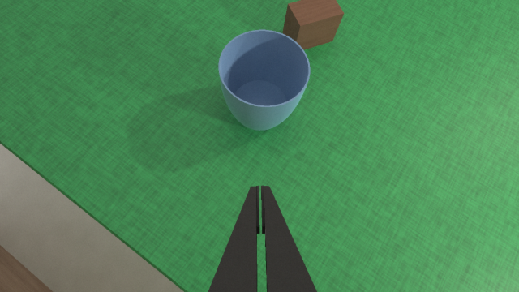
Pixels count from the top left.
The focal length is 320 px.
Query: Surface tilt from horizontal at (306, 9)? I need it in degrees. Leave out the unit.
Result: 0
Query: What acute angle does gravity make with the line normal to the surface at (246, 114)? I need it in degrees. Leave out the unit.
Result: 86
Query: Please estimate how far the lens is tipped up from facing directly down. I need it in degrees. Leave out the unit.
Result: 22
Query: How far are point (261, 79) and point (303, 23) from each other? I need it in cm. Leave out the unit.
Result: 6.6
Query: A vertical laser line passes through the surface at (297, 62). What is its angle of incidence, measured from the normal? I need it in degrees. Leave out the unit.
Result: 87
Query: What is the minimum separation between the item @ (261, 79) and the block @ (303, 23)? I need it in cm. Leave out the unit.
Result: 3.8
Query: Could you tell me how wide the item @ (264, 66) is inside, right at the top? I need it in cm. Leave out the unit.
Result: 7.0
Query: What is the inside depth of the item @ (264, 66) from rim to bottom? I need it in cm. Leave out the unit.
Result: 6.1
